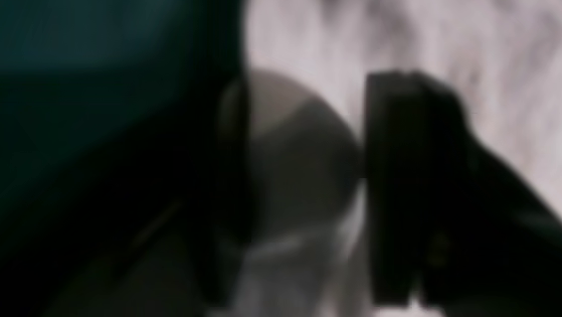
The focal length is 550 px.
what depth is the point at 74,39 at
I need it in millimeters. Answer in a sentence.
It's about 111 mm away.

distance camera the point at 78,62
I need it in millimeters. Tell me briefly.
Roughly 111 mm from the viewpoint.

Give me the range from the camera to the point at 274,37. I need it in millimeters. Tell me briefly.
About 130 mm from the camera.

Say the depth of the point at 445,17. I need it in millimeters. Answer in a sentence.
The camera is 148 mm from the point at 445,17.

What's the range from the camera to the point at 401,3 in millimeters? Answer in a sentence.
Its depth is about 139 mm.

